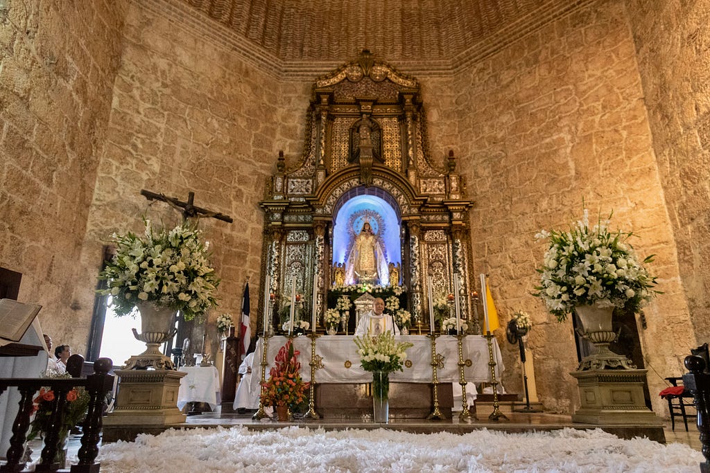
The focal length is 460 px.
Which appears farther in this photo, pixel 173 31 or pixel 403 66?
pixel 403 66

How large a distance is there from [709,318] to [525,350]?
299 cm

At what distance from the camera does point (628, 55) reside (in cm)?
912

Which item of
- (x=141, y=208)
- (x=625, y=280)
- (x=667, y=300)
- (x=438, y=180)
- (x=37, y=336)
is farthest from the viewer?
(x=438, y=180)

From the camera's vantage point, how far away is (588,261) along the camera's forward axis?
512 cm

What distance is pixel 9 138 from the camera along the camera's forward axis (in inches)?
241

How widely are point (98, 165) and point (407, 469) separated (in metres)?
8.15

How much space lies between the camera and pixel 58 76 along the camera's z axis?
23.8 ft

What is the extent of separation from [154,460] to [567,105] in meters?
9.80

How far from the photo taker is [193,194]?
31.0 ft

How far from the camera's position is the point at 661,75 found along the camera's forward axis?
8258 mm

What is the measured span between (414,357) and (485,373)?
3.29 ft

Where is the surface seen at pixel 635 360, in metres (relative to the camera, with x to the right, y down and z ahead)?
(4.85, 2.14, 7.95)

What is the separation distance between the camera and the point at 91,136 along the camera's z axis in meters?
8.34

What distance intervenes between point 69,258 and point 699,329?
1024 centimetres

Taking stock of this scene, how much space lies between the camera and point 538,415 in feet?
24.0

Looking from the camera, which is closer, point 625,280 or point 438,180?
point 625,280

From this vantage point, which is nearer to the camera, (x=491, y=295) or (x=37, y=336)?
(x=37, y=336)

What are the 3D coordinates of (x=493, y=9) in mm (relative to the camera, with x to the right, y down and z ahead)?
(3413, -5611, 11344)

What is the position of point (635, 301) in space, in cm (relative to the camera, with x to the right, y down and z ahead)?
(316, 73, 518)

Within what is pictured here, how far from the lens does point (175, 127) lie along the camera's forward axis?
9.99 m

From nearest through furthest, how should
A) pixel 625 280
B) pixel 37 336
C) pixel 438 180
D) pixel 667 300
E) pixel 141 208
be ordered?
pixel 37 336, pixel 625 280, pixel 667 300, pixel 141 208, pixel 438 180

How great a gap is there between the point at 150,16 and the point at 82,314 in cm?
663
